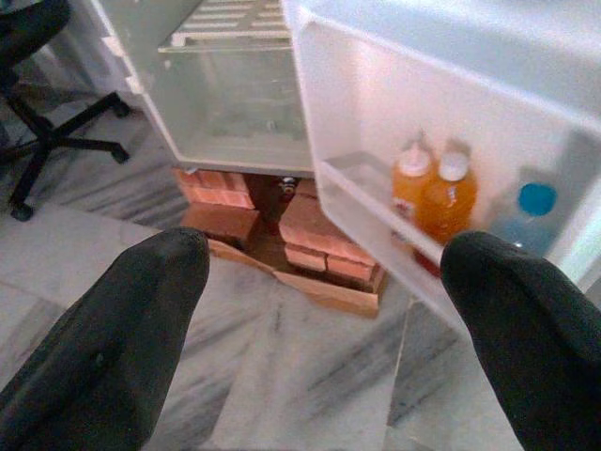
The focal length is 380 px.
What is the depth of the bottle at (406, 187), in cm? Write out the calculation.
Real size ≈ 9.3 cm
Edge pixels: (396, 209), (425, 149)
Size in pixels = √((425 − 396)² + (209 − 149)²) = 67 px
Distance from the camera = focal length × real size / size in pixels = 380 × 9.3 / 67 = 52.7 cm
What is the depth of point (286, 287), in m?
0.933
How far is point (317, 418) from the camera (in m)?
0.748
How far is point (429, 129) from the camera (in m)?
0.480
